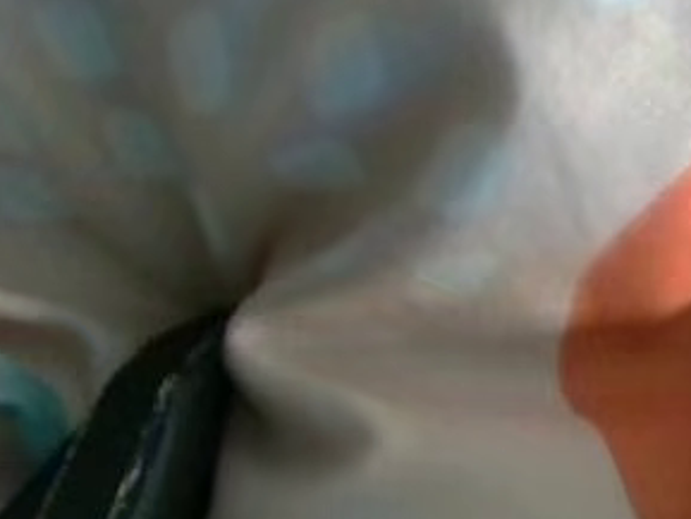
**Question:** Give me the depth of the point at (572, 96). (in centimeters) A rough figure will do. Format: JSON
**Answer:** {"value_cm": 8}

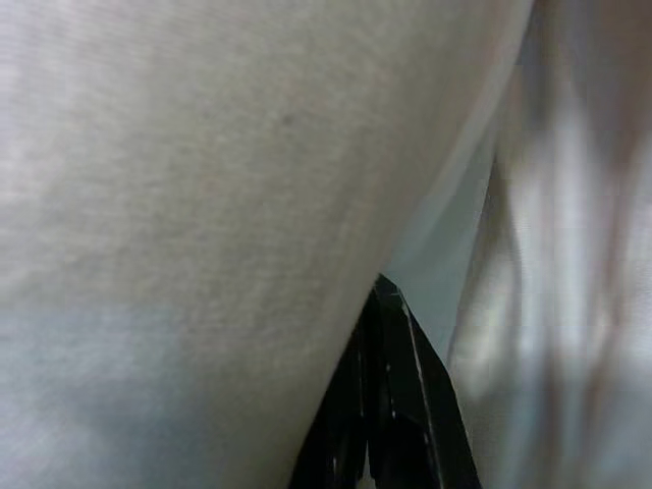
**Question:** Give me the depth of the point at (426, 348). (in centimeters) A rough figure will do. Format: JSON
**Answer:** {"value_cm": 7}

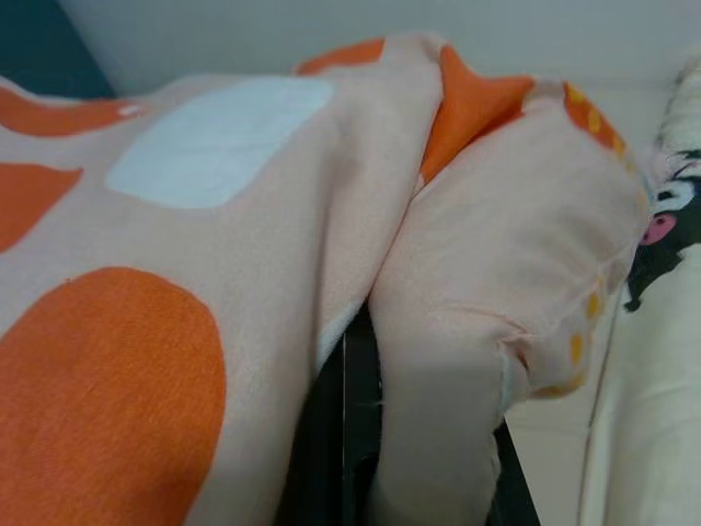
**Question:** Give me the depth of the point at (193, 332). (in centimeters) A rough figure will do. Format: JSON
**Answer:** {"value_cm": 7}

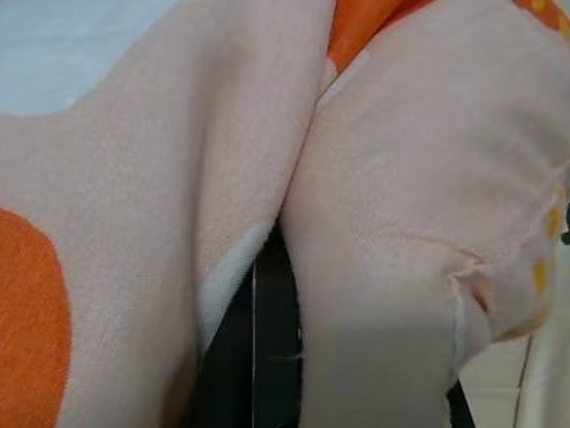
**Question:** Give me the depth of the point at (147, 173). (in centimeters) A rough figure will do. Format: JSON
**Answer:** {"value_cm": 7}

